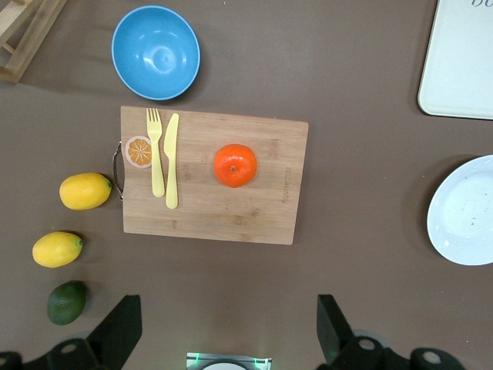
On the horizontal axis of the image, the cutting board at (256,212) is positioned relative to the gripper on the right.
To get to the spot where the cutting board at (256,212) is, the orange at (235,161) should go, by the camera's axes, 36mm right, 89mm down and 86mm forward.
